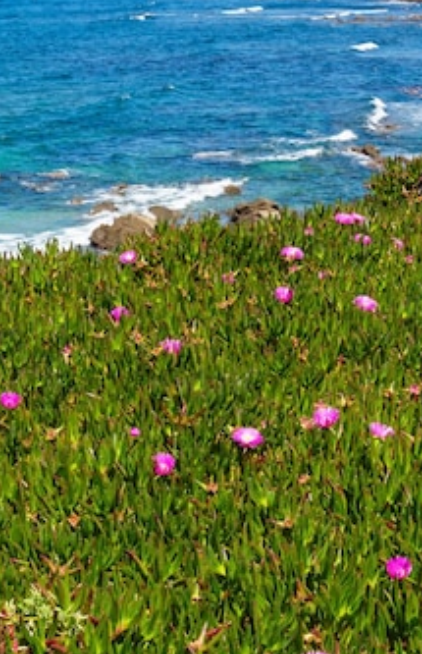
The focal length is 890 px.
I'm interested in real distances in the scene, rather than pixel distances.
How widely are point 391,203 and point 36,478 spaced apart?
5941mm

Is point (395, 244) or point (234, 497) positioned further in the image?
point (395, 244)

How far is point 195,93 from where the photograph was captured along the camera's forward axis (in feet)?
175

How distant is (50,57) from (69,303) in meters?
71.0

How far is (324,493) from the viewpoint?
11.4 ft

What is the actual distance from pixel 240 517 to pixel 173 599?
0.60m

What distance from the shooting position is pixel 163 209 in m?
25.1

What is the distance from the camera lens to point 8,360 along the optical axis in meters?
4.74

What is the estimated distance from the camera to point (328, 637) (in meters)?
2.71

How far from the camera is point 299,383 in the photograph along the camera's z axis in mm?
4526

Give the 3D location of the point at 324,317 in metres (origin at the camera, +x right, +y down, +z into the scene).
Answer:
(0.67, -0.06, 5.25)

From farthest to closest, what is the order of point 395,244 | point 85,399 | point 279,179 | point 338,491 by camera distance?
point 279,179, point 395,244, point 85,399, point 338,491

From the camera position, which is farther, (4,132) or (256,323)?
(4,132)

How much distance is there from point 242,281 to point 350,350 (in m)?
1.34

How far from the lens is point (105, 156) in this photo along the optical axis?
36507mm

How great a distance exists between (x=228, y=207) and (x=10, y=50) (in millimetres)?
56613

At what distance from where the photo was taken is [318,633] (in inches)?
110

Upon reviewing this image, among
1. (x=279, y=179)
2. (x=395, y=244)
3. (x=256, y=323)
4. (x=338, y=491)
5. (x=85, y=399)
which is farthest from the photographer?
(x=279, y=179)

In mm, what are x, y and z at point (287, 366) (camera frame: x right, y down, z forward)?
(404, 208, 4701)

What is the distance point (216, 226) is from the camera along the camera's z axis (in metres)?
7.24

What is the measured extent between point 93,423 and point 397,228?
392 cm

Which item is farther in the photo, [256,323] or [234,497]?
[256,323]

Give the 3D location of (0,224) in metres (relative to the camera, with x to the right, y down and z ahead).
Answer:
(-6.01, -2.87, 26.75)
